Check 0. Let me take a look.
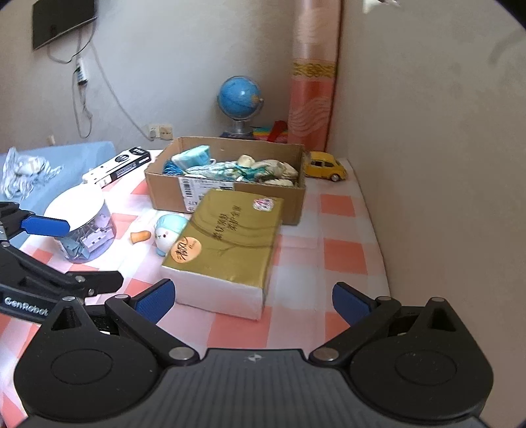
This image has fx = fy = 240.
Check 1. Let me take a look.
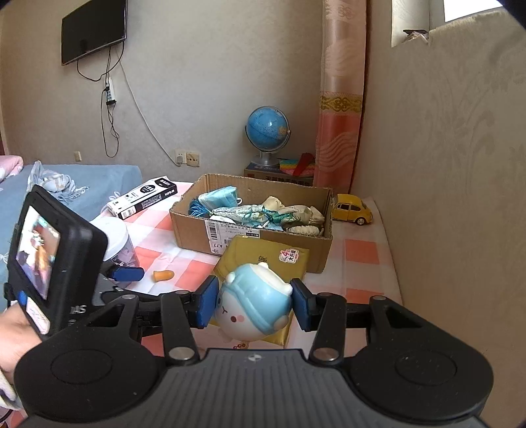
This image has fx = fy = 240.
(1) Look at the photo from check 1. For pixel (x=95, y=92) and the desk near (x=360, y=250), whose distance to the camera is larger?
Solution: pixel (x=95, y=92)
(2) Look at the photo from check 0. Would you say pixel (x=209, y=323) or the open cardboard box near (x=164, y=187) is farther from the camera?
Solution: open cardboard box near (x=164, y=187)
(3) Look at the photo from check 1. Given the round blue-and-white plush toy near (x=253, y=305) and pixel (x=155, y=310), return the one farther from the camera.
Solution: round blue-and-white plush toy near (x=253, y=305)
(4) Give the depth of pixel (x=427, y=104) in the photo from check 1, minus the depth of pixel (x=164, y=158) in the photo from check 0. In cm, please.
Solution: -12.2
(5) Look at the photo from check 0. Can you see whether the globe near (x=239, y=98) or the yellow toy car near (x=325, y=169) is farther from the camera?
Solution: globe
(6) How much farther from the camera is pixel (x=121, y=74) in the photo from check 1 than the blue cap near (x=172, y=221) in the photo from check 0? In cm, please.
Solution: 90.5
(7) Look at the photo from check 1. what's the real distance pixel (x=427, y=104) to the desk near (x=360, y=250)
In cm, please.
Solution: 25.3
